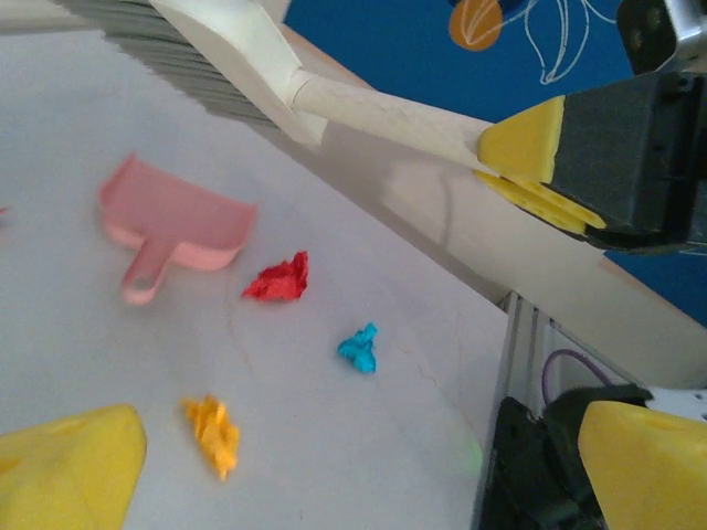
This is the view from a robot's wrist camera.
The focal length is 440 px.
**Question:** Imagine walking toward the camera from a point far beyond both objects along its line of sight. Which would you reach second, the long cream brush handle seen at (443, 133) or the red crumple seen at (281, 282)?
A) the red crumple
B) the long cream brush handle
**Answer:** B) the long cream brush handle

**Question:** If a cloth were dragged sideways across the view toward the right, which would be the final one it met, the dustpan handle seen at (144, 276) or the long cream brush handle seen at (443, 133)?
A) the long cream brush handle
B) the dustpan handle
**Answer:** A) the long cream brush handle

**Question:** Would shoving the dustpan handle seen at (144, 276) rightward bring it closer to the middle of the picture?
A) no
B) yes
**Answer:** B) yes

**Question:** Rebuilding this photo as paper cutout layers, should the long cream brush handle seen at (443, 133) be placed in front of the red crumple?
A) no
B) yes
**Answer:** B) yes

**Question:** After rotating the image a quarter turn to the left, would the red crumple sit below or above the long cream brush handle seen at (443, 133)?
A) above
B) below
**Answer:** B) below

